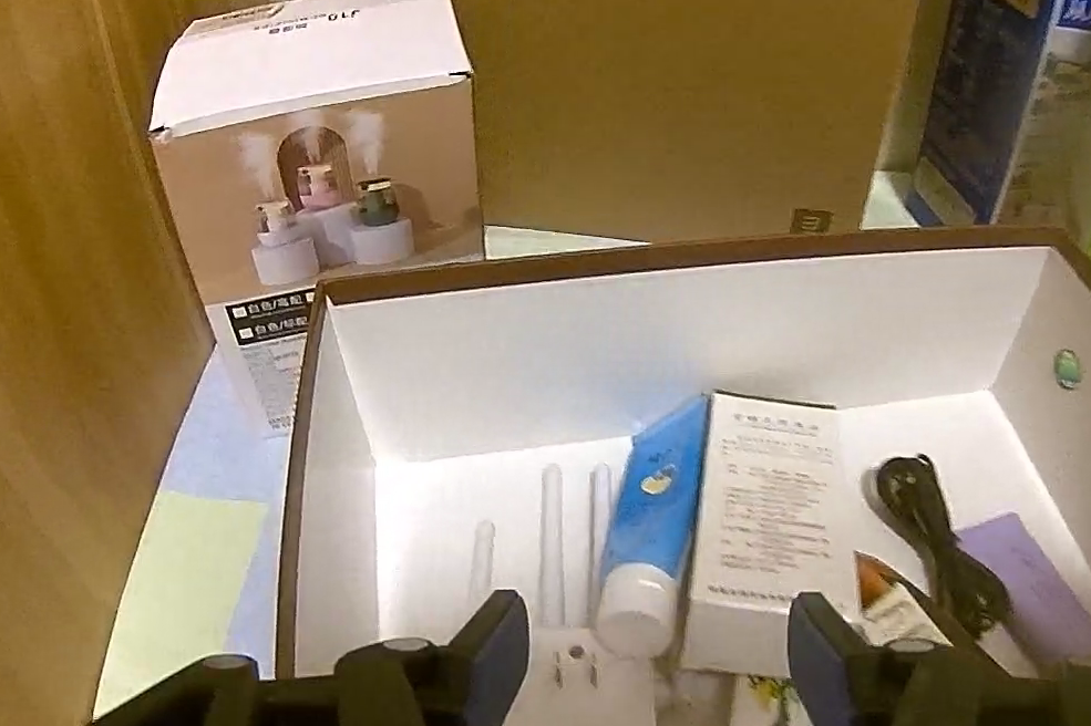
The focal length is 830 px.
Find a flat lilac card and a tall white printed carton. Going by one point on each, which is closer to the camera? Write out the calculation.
Flat lilac card: pixel (1026, 580), depth ≈ 34.9 cm
Tall white printed carton: pixel (765, 530), depth ≈ 30.0 cm
Compare the depths: 30.0 < 34.9
Answer: tall white printed carton
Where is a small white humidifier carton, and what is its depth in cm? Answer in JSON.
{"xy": [318, 193], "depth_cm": 30.4}
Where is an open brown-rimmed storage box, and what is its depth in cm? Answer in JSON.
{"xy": [1037, 325], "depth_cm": 39.1}
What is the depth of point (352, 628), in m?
0.280
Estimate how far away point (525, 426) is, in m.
0.383
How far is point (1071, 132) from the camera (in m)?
0.429
